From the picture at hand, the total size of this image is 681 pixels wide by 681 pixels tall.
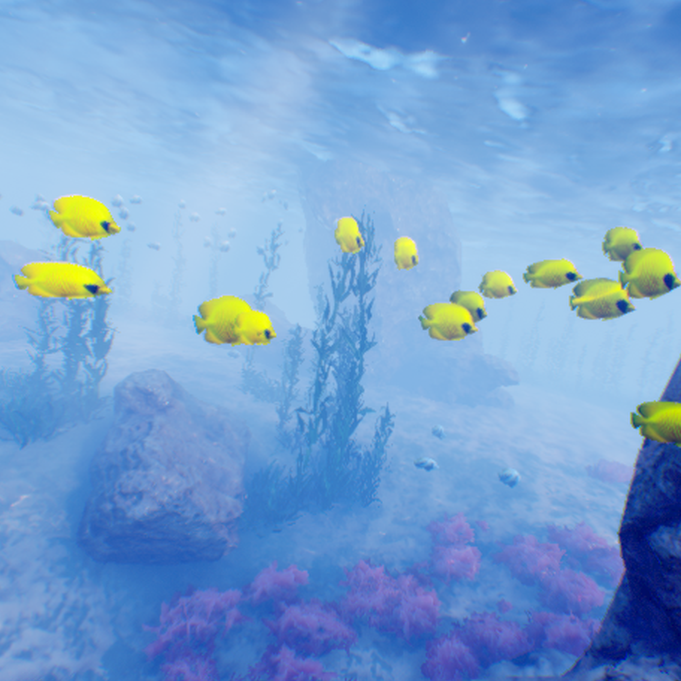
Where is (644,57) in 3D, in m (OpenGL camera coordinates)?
(7.82, 7.24, -11.83)

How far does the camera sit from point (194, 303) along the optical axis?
58339 millimetres

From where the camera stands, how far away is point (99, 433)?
14.7 m

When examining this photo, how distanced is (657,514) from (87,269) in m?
6.29

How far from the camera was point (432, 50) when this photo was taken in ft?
45.3

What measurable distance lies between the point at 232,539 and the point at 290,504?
228 centimetres

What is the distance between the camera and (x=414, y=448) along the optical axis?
18752mm

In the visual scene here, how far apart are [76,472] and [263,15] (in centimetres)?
1357

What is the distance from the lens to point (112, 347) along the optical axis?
86.9 feet

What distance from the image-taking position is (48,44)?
19879 millimetres

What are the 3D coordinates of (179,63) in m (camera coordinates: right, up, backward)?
(-6.09, 10.63, -18.93)

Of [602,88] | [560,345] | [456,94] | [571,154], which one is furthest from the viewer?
[560,345]

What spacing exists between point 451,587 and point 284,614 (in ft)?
13.9

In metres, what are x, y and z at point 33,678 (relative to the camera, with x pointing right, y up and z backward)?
(-5.17, -5.76, -8.42)

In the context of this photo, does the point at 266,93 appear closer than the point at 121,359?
Yes

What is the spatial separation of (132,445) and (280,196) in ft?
126

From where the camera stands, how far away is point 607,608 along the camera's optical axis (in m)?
5.40

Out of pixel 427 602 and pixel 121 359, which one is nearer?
pixel 427 602

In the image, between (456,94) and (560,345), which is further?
(560,345)

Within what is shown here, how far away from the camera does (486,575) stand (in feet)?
39.5

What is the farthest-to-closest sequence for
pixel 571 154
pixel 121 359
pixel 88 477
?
pixel 121 359 > pixel 571 154 > pixel 88 477

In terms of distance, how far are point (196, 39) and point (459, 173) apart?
14.9 meters

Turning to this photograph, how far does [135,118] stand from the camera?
28.7 meters
